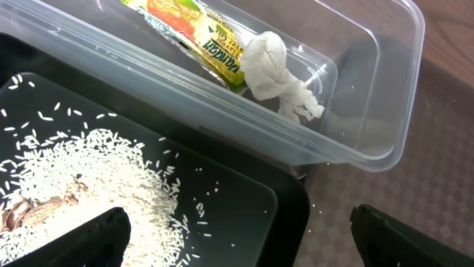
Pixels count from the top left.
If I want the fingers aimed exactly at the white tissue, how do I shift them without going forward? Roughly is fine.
right 0.03 m, then up 0.03 m
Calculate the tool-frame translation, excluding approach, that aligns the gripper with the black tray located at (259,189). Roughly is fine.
right 0.02 m, then down 0.07 m
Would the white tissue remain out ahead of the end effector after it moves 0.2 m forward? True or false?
false
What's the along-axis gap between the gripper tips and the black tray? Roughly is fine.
0.10 m
